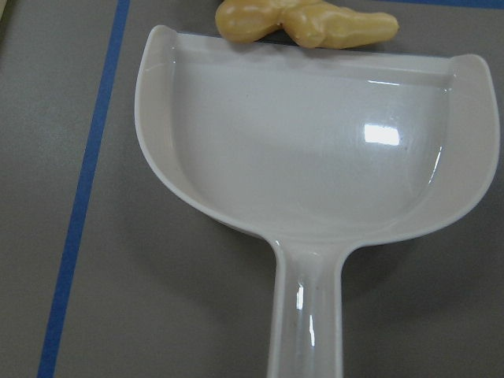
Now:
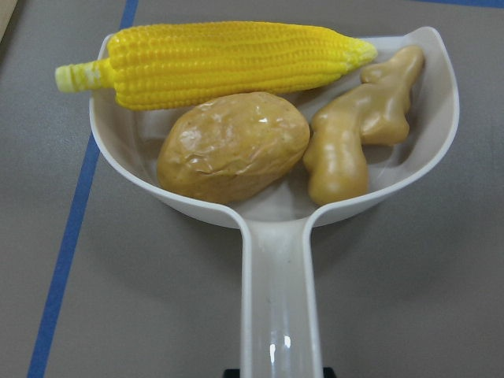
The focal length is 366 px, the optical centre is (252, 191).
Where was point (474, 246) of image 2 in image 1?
[473, 258]
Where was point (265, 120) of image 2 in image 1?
moved
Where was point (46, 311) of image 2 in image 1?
[48, 334]
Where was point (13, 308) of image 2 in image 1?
[15, 332]
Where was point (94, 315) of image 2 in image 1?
[97, 337]
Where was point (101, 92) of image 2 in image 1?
moved
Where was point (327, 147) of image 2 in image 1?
moved
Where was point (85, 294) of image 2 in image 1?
[86, 316]
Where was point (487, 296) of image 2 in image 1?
[486, 308]
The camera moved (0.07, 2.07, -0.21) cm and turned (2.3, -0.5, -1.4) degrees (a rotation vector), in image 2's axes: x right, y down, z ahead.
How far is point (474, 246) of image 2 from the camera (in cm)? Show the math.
Match in image 1: (473, 258)
Lens distortion: small
Corrected for the turn = (473, 258) rotated by (-2.3, 0.5, 1.4) degrees = (477, 279)
Parallax in y = 279 - 246 = 33 px
Pixels from centre = 279 - 191 = 88 px
Depth = (focal length * move down - pixels from centre * move ahead) / parallax = (366 * 2.07 - 88 * (-0.21)) / 33 = (757.62 - (-18.48)) / 33 = 776.1 / 33 = 23.5 cm
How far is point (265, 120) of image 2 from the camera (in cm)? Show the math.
Match in image 1: it moved, so can't triangulate
Depth by eye ~ 19.8 cm
